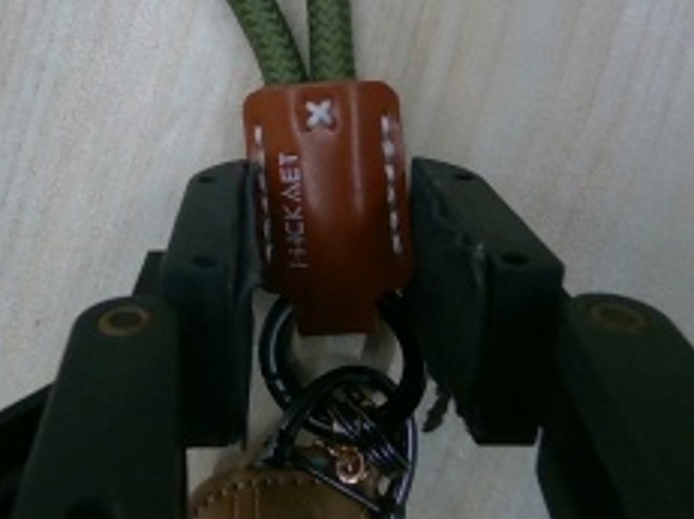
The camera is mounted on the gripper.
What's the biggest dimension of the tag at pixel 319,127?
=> Around 1.3 inches
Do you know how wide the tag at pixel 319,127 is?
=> Around 0.8 inches
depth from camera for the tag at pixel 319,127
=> Around 3.3 inches
